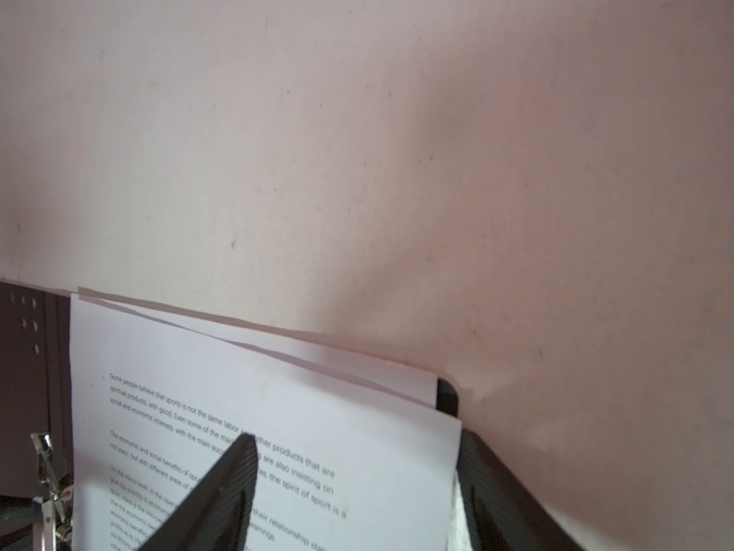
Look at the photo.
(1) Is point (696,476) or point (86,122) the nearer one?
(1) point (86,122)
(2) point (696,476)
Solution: 2
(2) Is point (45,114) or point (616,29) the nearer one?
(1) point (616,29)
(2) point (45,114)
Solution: 1
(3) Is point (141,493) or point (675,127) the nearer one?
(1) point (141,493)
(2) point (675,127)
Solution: 2
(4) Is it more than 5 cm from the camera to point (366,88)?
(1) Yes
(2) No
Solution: 1
